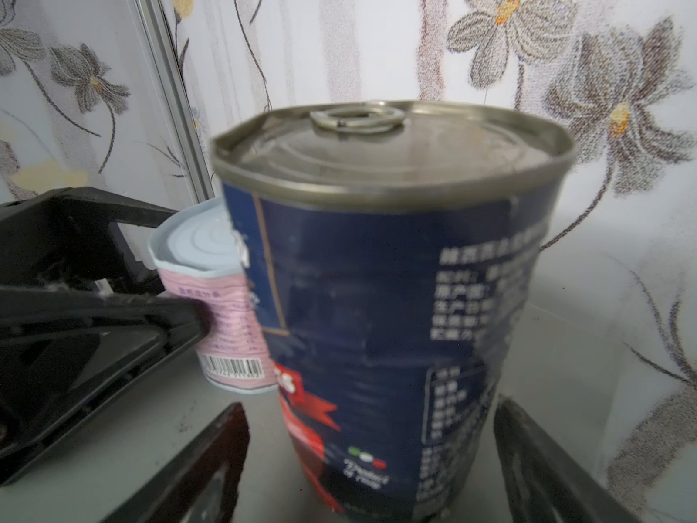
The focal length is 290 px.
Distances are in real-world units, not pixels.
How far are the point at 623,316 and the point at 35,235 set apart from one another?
0.387 m

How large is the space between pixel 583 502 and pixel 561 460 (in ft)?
0.036

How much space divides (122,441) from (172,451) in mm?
22

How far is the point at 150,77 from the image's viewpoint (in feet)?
1.880

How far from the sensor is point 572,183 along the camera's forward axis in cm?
22.3

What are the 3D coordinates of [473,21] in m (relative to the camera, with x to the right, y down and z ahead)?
(0.101, -0.183, 0.227)

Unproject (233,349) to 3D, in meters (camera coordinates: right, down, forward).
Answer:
(-0.047, 0.034, 0.127)

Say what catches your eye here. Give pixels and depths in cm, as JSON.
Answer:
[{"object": "tomato can", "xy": [392, 294], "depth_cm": 4.7}]

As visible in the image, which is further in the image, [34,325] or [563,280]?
[563,280]

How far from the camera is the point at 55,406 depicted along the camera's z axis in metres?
0.114

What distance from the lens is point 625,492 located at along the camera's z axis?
28.8 centimetres

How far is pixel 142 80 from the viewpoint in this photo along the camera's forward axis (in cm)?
56.6

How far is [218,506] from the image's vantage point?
8.7 cm

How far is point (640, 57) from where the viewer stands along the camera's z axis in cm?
17.1

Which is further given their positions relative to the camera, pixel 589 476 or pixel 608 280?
pixel 608 280

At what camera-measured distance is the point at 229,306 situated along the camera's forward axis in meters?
0.114

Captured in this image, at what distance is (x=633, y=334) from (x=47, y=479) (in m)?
0.367

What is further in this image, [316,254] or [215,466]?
[215,466]
